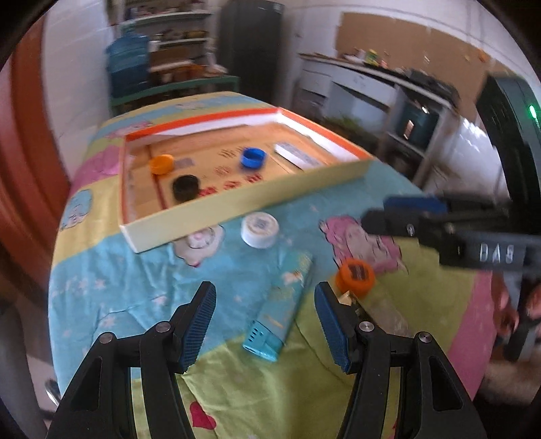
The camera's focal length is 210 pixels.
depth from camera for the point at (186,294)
13.2 cm.
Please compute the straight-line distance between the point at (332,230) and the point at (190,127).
28.3 cm
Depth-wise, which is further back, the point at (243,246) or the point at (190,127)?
The point at (190,127) lies farther out.
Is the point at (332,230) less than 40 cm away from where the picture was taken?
yes
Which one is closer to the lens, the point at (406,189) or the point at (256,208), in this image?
The point at (256,208) is closer.
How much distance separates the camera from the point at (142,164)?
Around 23.9 cm.
